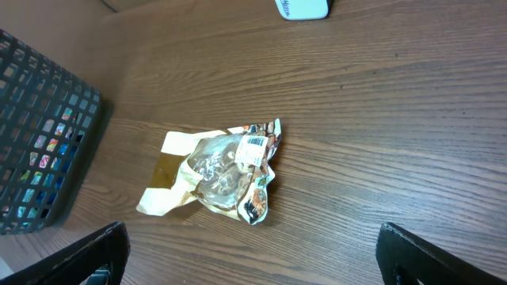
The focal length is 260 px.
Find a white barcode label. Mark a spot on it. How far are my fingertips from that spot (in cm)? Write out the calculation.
Where the fingertips would meet: pixel (250, 235), depth ≈ 9.5 cm
White barcode label: pixel (250, 151), depth ≈ 36.3 cm
Forward = object depth - fingertip depth = 36.3 - 9.5 = 26.8 cm
Right of the fingertips ≈ 0.0 cm
Down from the fingertips ≈ -2.0 cm
Distance = √(forward² + right² + down²) = √(26.8² + 0.0² + (-2.0)²) = 26.9 cm
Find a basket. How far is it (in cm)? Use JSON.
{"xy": [51, 110], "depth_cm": 53.2}
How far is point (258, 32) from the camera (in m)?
0.488
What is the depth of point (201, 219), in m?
0.405
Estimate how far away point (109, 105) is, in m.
0.663
